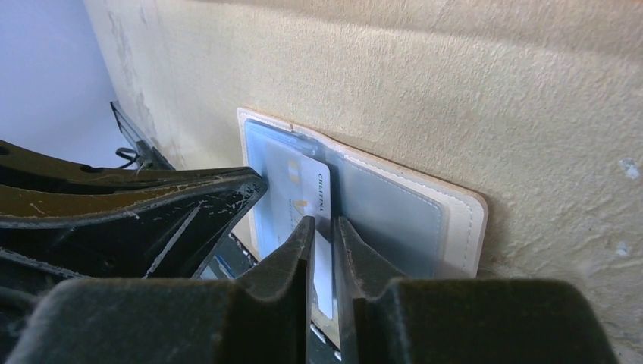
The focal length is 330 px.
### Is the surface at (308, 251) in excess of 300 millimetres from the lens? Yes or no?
No.

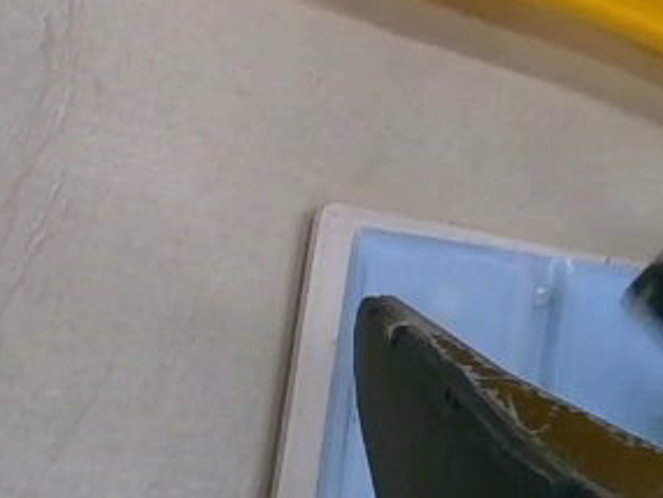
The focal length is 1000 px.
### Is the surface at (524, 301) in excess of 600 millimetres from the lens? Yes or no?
No.

